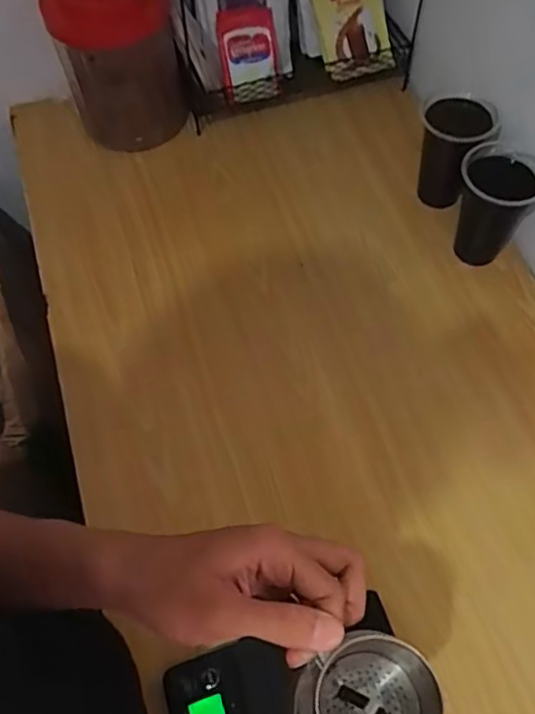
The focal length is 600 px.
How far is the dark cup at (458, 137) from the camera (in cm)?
69.7
